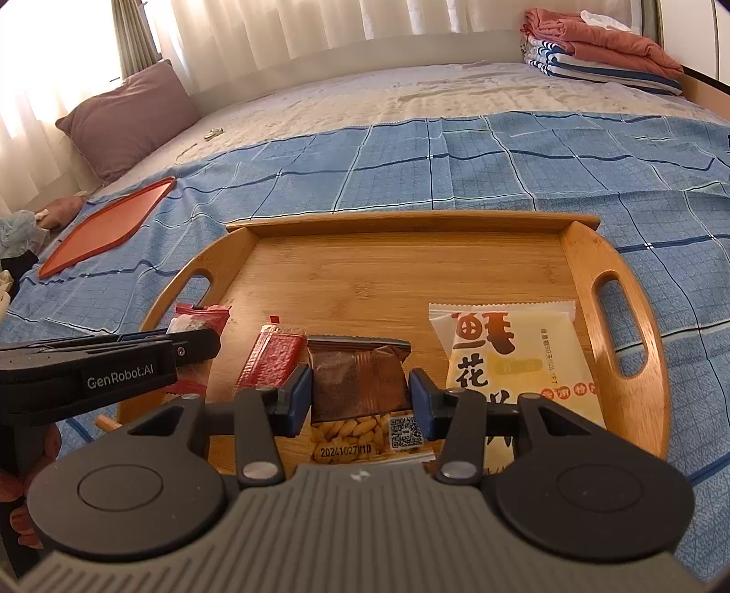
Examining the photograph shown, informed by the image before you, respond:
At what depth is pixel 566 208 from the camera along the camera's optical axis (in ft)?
0.970

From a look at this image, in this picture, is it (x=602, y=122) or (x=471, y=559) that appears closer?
(x=471, y=559)

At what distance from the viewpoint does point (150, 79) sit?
106.0 cm

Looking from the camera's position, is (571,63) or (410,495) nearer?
(410,495)

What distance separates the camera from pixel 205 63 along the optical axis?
121.3cm

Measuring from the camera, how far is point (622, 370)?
0.515 ft

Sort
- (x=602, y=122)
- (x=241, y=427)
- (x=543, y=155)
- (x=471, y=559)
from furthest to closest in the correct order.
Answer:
(x=602, y=122) > (x=543, y=155) > (x=241, y=427) > (x=471, y=559)

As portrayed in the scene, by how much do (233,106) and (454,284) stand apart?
153.1cm

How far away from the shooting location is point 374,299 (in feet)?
0.832

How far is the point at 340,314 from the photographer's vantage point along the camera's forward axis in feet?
0.817

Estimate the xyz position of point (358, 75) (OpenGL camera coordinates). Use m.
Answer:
(-0.015, 0.855, -1.156)

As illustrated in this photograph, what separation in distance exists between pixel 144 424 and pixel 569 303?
0.707 ft

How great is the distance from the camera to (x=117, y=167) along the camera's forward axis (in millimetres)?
1005

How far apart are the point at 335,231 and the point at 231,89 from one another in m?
1.463

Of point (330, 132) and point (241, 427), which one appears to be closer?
point (241, 427)

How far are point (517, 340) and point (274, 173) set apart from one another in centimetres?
44.3

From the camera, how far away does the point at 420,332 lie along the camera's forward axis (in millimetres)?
223

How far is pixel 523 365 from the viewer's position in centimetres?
15.7

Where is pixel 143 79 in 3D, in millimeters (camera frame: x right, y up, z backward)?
(-945, 921, -1033)

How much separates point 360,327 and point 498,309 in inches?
3.78

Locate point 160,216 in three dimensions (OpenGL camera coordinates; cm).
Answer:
(-33.0, 12.3, -47.9)

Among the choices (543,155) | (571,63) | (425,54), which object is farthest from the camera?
(425,54)

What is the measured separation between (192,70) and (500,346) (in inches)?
69.66
